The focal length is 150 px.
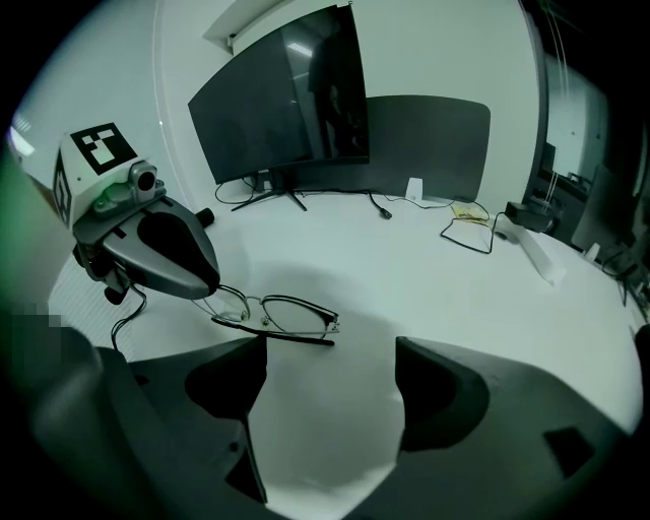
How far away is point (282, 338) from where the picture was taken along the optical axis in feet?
0.453

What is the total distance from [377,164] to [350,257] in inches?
12.00

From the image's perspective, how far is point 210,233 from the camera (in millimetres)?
390

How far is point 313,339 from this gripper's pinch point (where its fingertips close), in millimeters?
33

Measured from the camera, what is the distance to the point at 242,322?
0.529 ft

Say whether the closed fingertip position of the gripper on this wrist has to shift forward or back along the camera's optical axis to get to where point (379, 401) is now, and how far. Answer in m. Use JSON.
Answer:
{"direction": "back", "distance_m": 0.020}

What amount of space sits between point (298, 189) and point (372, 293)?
50.1 cm

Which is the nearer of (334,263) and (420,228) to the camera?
(334,263)

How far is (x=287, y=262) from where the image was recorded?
0.229 metres

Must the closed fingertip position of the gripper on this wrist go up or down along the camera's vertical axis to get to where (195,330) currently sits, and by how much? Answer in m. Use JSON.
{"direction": "down", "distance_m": 0.035}

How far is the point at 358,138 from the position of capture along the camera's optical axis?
0.886 feet

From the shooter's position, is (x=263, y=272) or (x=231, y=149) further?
(x=231, y=149)

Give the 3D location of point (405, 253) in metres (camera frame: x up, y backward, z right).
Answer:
(0.014, -0.209, 0.113)

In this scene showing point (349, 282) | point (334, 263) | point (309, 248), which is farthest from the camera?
point (309, 248)

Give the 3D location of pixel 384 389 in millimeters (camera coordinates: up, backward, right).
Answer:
(-94, -92, 42)

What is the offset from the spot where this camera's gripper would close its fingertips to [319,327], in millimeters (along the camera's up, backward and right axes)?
(-9, -36, -1)

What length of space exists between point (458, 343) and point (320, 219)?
31.2 centimetres

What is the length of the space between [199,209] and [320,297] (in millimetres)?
920

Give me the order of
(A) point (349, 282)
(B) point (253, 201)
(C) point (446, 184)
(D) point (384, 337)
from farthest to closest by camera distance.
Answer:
(B) point (253, 201), (C) point (446, 184), (A) point (349, 282), (D) point (384, 337)

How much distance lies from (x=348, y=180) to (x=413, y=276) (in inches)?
14.49

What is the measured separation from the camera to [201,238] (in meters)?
0.128

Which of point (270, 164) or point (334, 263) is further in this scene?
point (270, 164)

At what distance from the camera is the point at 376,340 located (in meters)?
0.124

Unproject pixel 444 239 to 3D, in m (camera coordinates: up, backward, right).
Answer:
(0.041, -0.224, 0.199)

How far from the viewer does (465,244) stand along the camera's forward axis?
20.7 centimetres

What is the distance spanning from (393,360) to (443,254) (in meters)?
0.173

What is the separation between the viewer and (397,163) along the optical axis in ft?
1.079
